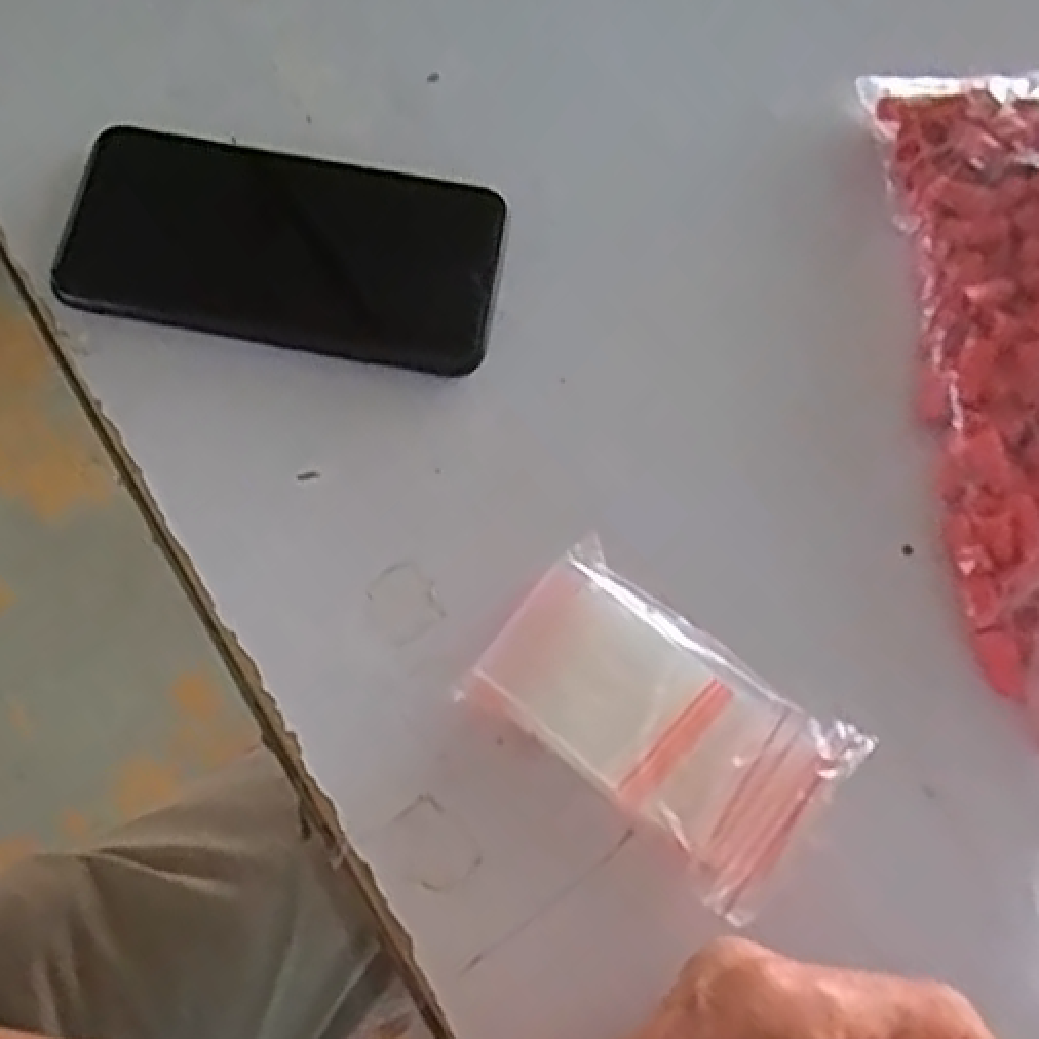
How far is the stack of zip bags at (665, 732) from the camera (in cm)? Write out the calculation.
Opposite edges: (507, 620), (802, 832)
Real size across the line of sight ≈ 11.5 cm
Apparent size = √((802 - 507)² + (832 - 620)²) = 363 px
Focal length ≈ 1150 px
Distance = focal length · real size / apparent size = 1150 · 11.5 / 363 = 36.4 cm
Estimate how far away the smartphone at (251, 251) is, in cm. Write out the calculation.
Opposite edges: (70, 210), (499, 285)
Real size across the line of sight ≈ 16.0 cm
Apparent size = √((499 - 70)² + (285 - 210)²) = 436 px
Distance = focal length · real size / apparent size = 1150 · 16.0 / 436 = 42.2 cm
